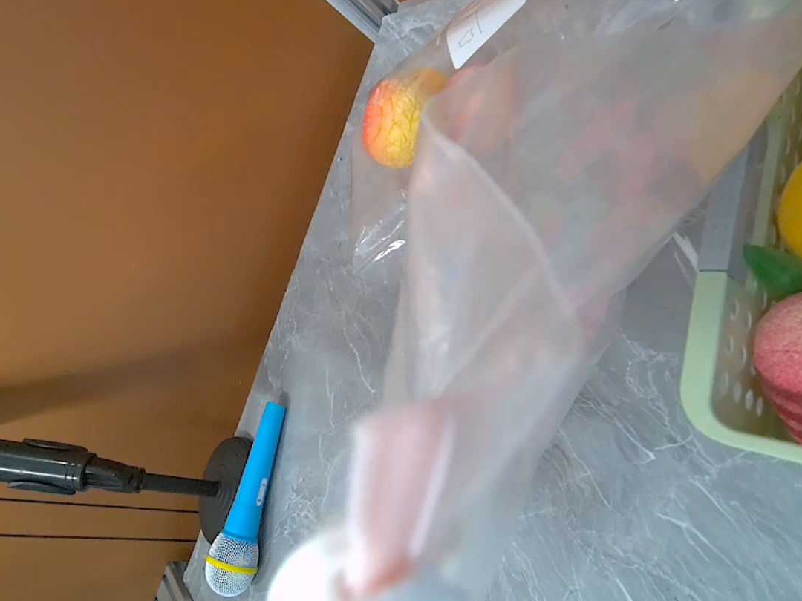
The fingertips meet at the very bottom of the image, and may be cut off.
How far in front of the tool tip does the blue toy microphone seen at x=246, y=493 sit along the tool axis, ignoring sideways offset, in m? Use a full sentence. Counting only the direction the gripper points, the blue toy microphone seen at x=246, y=493 is ahead of the jaw tips by 0.316 meters.
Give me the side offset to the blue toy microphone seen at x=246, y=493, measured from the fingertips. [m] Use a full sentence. The left/right displacement of the blue toy microphone seen at x=246, y=493 relative to the tool tip is 0.109 meters left.
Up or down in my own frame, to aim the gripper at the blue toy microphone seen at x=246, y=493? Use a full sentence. In gripper coordinates, the vertical direction toward the blue toy microphone seen at x=246, y=493 is down.
